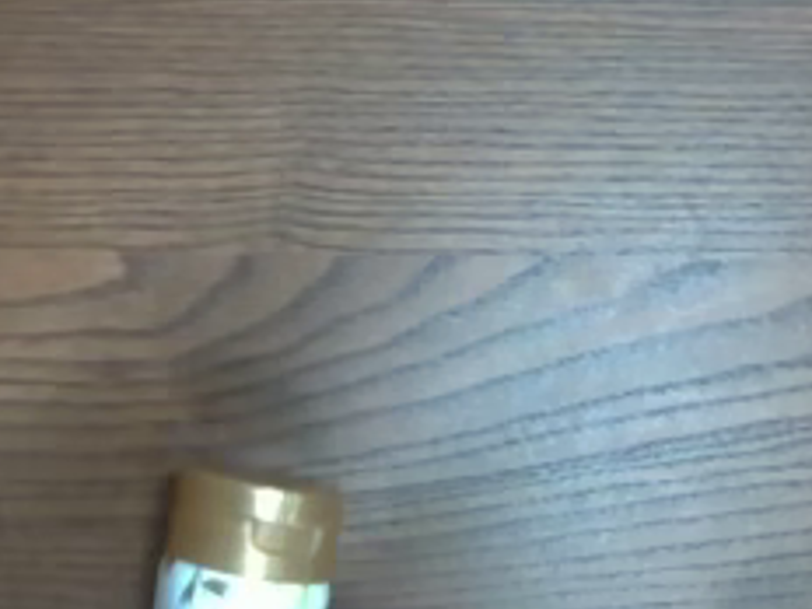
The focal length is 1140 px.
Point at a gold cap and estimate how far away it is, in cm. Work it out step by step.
Position in the image: (257, 523)
Edge pixels: (169, 515), (336, 538)
Apparent size = √((336 − 169)² + (538 − 515)²) = 169 px
Actual size ≈ 4.6 cm
Depth = focal length × actual size ÷ apparent size = 1140 × 4.6 ÷ 169 = 31.0 cm
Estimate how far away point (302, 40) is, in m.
0.360
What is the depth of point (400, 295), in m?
0.356
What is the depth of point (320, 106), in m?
0.359
